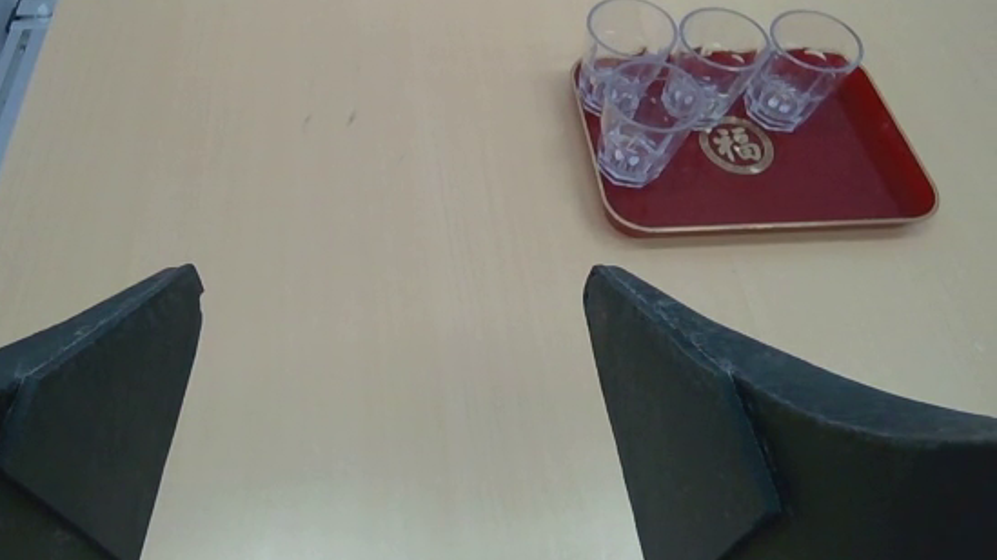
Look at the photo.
The distance from the camera to the tray is 51.5 cm.
The true width of the gold emblem is 4.6 cm.
In the real scene, the tray @ column 841, row 173 and the gold emblem @ column 736, row 146 are separated by 7.6 cm, point to point.
